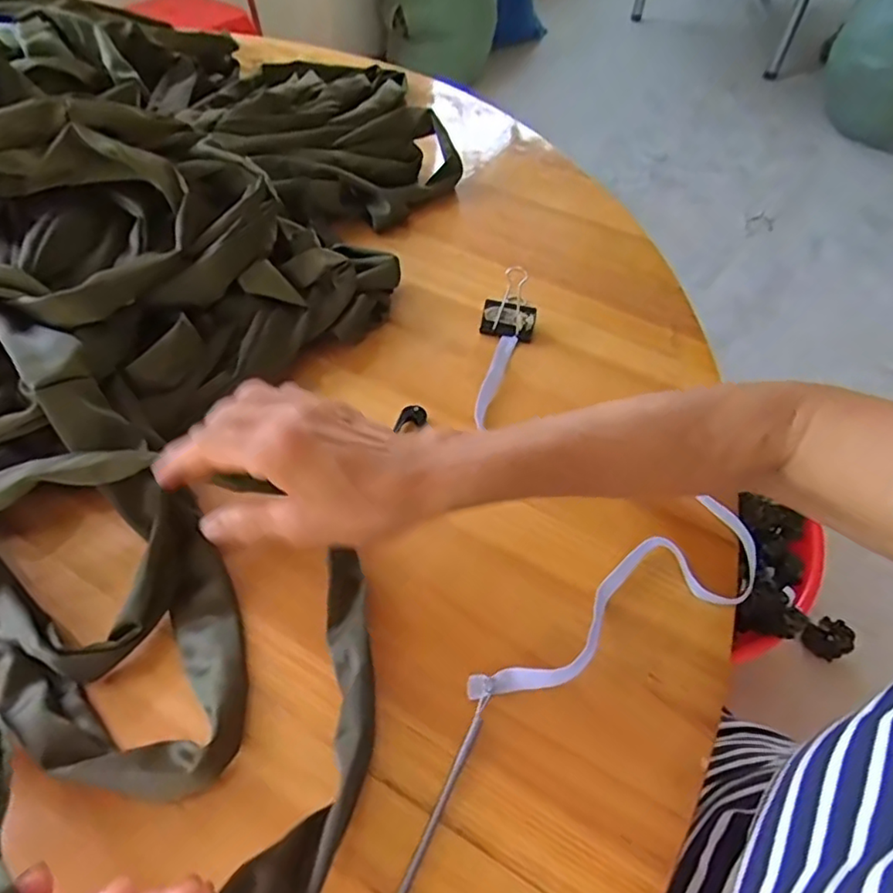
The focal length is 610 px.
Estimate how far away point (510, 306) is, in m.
0.47
